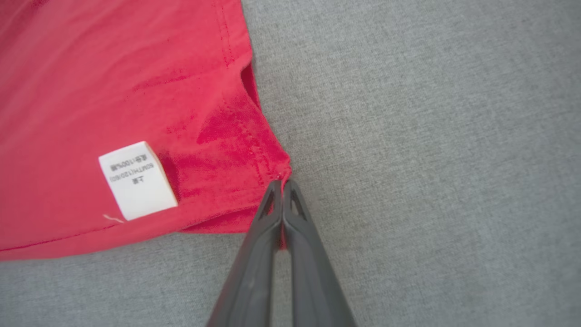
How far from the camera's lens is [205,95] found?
118 mm

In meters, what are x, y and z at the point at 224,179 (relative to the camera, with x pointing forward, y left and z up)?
(0.108, 0.031, -0.008)

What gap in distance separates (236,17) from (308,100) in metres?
0.069

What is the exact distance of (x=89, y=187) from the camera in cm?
11.5

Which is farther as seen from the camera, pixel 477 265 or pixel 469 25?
pixel 469 25

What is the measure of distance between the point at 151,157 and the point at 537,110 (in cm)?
18.2

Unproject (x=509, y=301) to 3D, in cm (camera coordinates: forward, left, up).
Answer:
(9.3, -9.8, -6.2)

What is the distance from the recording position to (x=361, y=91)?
0.379ft

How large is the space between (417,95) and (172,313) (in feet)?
0.526

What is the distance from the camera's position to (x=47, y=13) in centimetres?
13.8

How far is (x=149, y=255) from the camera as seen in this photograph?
0.363ft

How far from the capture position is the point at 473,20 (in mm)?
119

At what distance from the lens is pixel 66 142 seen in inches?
4.75

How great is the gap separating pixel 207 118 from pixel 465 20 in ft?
0.495

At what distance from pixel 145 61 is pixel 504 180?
0.195 m

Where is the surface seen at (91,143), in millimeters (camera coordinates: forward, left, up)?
(119, 109, 10)

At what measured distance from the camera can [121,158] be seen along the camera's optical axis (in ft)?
0.315

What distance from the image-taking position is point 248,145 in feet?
0.358

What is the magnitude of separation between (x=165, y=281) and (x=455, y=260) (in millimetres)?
136

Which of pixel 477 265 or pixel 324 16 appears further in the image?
pixel 324 16

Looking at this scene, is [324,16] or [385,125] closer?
[385,125]
